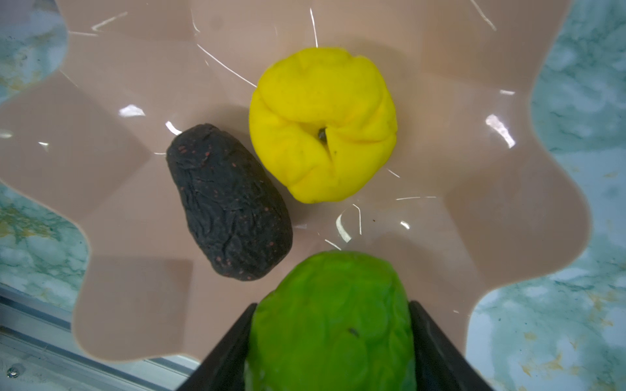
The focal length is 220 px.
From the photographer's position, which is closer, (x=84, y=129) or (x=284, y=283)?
(x=284, y=283)

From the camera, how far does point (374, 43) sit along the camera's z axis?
114 millimetres

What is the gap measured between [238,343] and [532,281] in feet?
0.66

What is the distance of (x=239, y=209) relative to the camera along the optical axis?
0.11 metres

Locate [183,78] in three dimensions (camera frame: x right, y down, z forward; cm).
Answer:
(-8.4, -6.0, 12.5)

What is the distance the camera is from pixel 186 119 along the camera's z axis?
0.13 metres

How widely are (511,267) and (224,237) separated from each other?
0.14 m

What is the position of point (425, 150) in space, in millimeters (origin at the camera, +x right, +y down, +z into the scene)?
(57, -22, 132)

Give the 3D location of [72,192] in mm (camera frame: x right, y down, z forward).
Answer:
(-131, 1, 111)

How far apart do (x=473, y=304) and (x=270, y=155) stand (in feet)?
0.41

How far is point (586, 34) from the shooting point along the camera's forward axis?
13.2 cm

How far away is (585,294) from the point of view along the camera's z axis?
16.3cm

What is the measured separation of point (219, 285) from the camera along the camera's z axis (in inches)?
5.90

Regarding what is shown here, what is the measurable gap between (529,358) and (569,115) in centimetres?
17.6

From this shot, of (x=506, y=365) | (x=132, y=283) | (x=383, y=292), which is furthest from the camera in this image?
(x=506, y=365)

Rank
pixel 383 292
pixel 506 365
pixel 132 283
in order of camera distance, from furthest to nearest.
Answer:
1. pixel 506 365
2. pixel 132 283
3. pixel 383 292

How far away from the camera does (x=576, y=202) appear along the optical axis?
8.9 cm

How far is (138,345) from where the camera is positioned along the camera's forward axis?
0.12m

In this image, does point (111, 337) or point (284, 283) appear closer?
point (284, 283)

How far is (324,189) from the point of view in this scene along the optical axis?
0.320 ft

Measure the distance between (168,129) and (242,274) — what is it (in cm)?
9.3

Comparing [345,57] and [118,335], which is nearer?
[345,57]

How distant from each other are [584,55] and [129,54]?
25.8 cm
